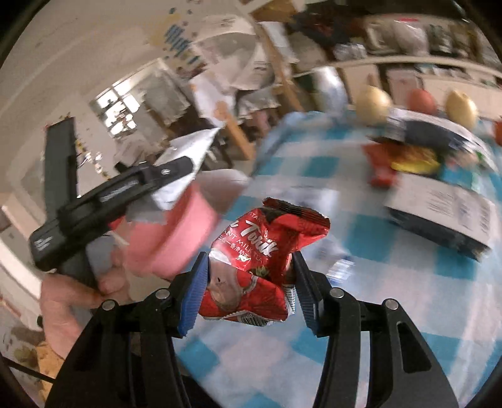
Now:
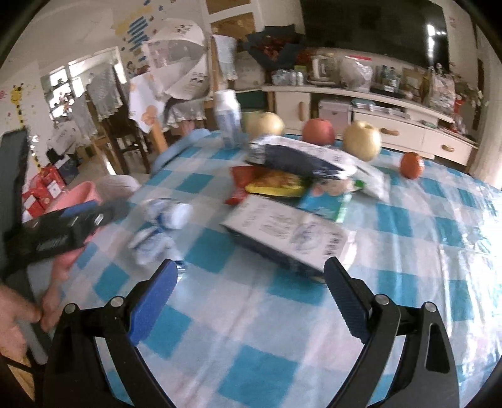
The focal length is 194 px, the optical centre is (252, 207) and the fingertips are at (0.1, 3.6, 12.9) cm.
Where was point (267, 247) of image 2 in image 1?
[438, 225]
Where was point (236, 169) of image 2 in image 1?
[368, 148]
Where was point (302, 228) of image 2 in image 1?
[458, 203]
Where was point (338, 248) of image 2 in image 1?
[487, 220]
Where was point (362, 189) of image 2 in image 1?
[480, 160]
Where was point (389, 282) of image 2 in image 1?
out of view
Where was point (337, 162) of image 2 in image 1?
[461, 133]
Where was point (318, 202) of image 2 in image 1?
[455, 176]
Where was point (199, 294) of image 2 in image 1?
[371, 287]
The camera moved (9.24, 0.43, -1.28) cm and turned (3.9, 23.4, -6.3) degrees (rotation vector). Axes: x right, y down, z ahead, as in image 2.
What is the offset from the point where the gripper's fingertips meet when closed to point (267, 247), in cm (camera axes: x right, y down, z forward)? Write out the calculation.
Match in image 1: (438, 225)
Lens distortion: too large to triangulate
Depth by eye ≈ 18.4 cm
Right of the camera = (x - centre x) · depth / focal length = (267 - 252) · 18.4 / 194 = 1.4 cm
Down from the camera = (y - centre y) · depth / focal length = (247 - 207) · 18.4 / 194 = 3.8 cm
Offset = (right, down, depth) - fingertips = (1.4, 3.8, 18.4) - (0.1, 3.6, 12.9) = (1.3, 0.2, 5.5) cm
Between the fingers? no
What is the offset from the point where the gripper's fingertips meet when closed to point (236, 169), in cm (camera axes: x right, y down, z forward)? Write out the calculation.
Match in image 1: (368, 148)
Lens distortion: too large to triangulate
Depth by eye ≈ 29.8 cm
Right of the camera ≈ -2.5 cm
Down from the camera ≈ -6.0 cm
Offset = (right, down, depth) - fingertips = (-2.5, -6.0, 29.8) - (0.1, 3.6, 12.9) = (-2.6, -9.6, 16.9) cm
Between the fingers? no
